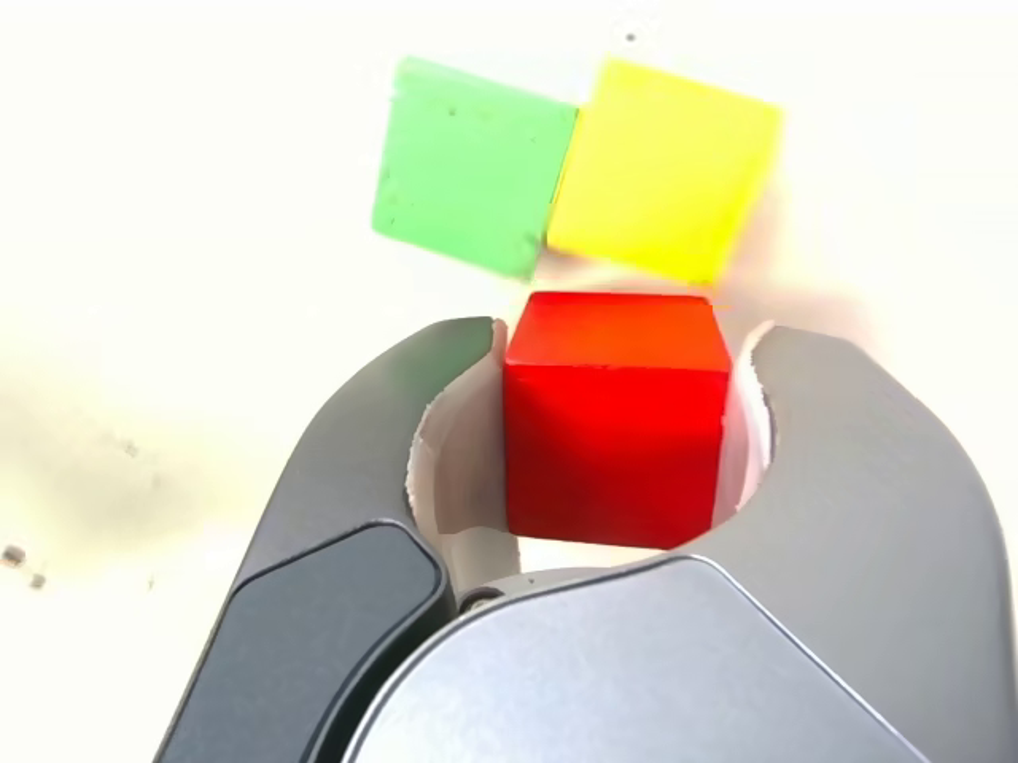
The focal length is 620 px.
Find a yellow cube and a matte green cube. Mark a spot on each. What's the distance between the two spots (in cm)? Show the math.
Yellow cube: at (670, 158), depth ≈ 13.1 cm
Matte green cube: at (474, 147), depth ≈ 13.7 cm
Offset in the image plane ≈ 4.2 cm
Depth offset = 13.7 − 13.1 = 0.6 cm
Total distance = √(offset in the image plane² + depth offset²) = √(4.2² + 0.6²) = 4.2 cm
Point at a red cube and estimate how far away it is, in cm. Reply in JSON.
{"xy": [616, 461], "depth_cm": 10.7}
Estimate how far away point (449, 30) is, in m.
0.162
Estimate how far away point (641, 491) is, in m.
0.108
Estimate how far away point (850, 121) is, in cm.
15.7
